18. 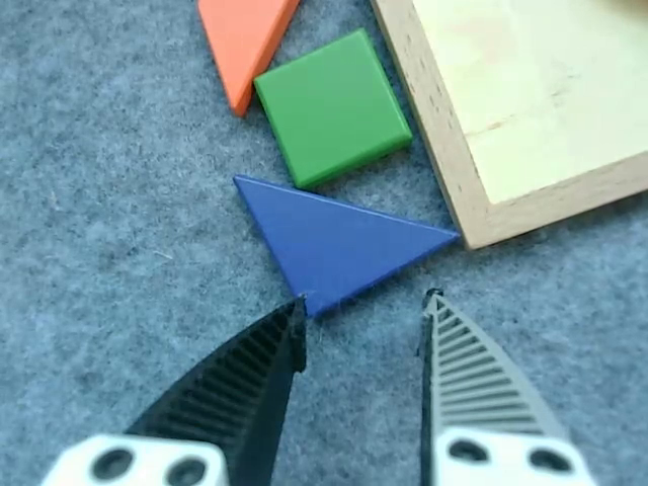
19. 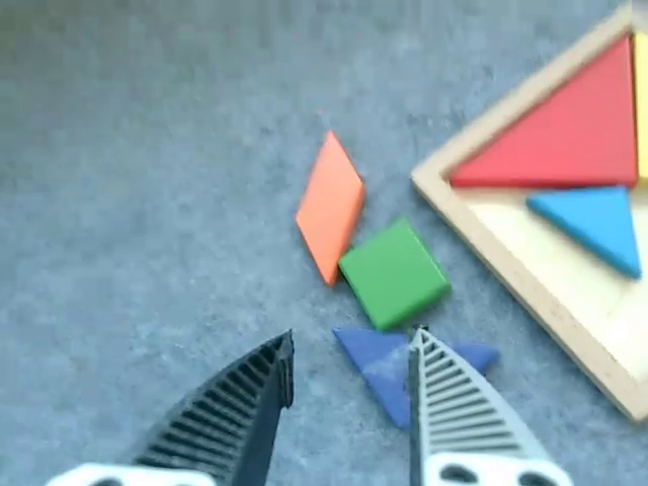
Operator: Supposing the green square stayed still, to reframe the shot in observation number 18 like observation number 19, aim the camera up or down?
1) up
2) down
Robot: 1
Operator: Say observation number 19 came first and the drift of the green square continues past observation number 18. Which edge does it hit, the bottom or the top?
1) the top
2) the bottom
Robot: 1
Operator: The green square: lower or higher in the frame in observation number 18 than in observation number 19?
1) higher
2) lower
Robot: 1
